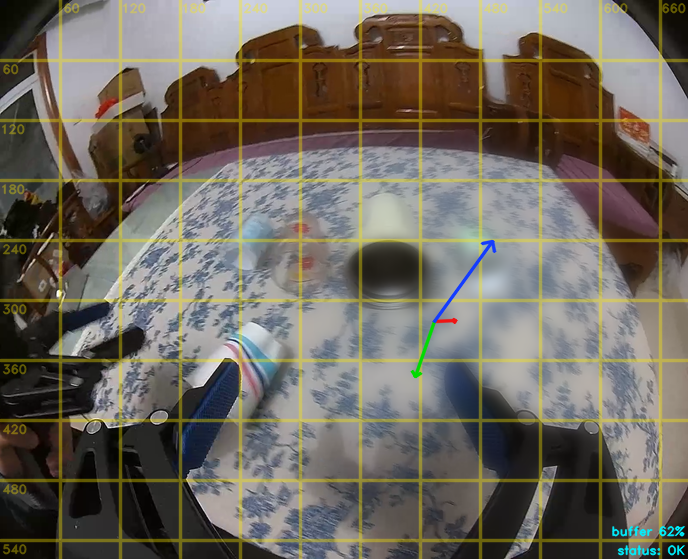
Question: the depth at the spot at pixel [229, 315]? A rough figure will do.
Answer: The spot at pixel [229, 315] sits about 13 inches away.

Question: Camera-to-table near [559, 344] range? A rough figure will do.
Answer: It's about 9 inches away.

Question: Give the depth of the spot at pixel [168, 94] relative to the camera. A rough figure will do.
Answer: It's roughly 47 inches from the lens.

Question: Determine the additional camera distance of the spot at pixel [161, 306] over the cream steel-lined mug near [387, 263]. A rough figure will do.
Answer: 3 inches, approximately.

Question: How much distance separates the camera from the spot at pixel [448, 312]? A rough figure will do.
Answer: 11 inches, roughly.

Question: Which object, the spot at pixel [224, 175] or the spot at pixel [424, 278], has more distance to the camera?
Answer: It's the spot at pixel [224, 175].

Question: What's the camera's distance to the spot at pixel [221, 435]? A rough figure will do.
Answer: I'd estimate 8 inches.

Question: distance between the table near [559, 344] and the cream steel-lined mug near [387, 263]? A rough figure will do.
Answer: Roughly 9 inches in a straight line.

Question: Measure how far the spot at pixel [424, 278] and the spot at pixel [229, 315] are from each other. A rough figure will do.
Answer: I'd say 10 inches.

